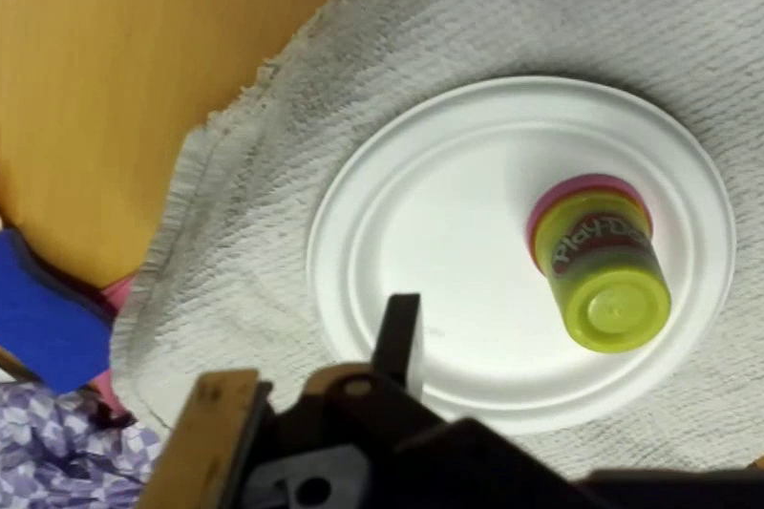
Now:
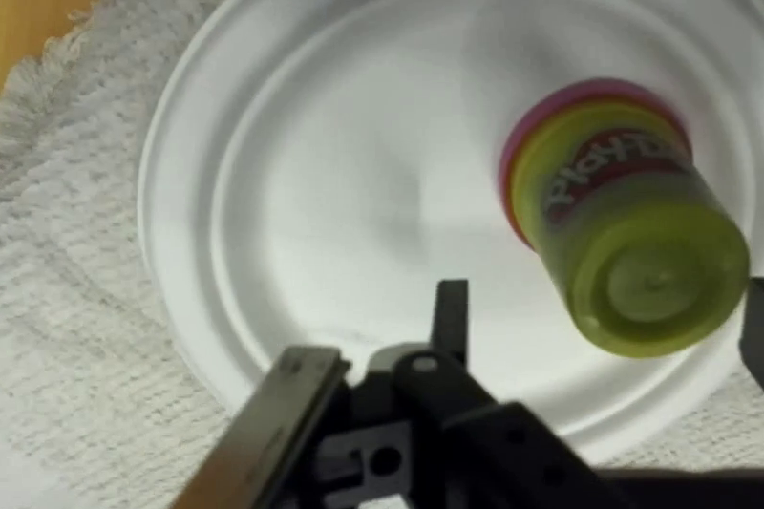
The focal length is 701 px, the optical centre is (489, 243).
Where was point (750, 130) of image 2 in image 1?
[688, 207]
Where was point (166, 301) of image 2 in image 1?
[320, 309]
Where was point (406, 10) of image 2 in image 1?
[471, 140]
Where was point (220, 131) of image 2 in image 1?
[358, 210]
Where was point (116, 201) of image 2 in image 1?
[292, 248]
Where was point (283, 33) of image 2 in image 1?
[398, 156]
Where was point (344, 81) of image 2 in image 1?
[431, 178]
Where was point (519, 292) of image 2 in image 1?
[540, 305]
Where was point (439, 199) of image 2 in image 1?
[488, 246]
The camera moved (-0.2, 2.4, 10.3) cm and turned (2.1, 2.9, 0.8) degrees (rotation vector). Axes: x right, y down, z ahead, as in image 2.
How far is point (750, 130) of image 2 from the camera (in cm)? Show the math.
In image 1: (688, 207)
Lens distortion: small
With the camera's turn undone = (688, 207) rotated by (-2.1, -2.9, -0.8) degrees = (650, 231)
Parallax in y = 231 - 130 = 101 px
Pixels from centre = 231 - 243 = -12 px
Depth = (focal length · move down - pixels from centre · move ahead) / parallax = (701 · 2.4 - (-12) · 10.3) / 101 = (1682.4 - (-123.6)) / 101 = 1806 / 101 = 17.9 cm
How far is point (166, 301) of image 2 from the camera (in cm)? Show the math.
In image 1: (320, 309)
Lens distortion: small
With the camera's turn undone = (320, 309) rotated by (-2.1, -2.9, -0.8) degrees = (282, 339)
Parallax in x = 282 - 166 = 116 px
Pixels from centre = 282 - 489 = -207 px
Depth = (focal length · move right - pixels from centre · move ahead) / parallax = (701 · (-0.2) - (-207) · 10.3) / 116 = (-140.2 - (-2132.1)) / 116 = 1991.9 / 116 = 17.2 cm
